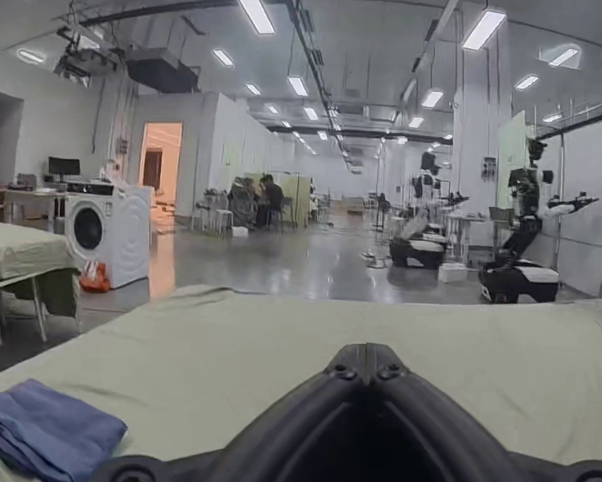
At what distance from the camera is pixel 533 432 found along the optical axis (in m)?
0.429

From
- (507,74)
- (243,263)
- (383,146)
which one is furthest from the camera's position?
(383,146)

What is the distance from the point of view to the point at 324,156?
851.3 centimetres

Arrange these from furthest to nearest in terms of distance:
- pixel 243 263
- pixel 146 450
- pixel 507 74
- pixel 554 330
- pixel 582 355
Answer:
pixel 507 74 > pixel 243 263 > pixel 554 330 > pixel 582 355 > pixel 146 450

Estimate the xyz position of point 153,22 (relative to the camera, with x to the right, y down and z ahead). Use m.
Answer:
(-3.851, -5.058, 6.660)

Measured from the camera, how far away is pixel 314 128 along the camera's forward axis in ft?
27.921

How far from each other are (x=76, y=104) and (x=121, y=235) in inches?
239.80

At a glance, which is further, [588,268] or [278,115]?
[278,115]

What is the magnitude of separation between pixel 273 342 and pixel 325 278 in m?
2.864

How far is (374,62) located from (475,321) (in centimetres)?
926.1

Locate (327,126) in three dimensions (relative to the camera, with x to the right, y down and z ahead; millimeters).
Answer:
(646, -3048, 8682)

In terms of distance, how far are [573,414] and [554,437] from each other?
93 mm

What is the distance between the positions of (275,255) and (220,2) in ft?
12.997

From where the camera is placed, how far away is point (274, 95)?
8.753m

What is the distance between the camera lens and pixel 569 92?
689.5 centimetres

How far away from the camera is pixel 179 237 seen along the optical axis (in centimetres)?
594.6

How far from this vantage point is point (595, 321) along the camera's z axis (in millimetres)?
880

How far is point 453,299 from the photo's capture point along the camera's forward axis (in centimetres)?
288.9

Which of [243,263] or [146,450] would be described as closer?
[146,450]

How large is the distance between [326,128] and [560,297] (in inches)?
280.80

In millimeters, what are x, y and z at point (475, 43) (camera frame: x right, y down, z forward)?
(2619, -3071, 4113)

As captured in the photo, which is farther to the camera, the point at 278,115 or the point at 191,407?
the point at 278,115

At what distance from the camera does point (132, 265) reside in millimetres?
2803
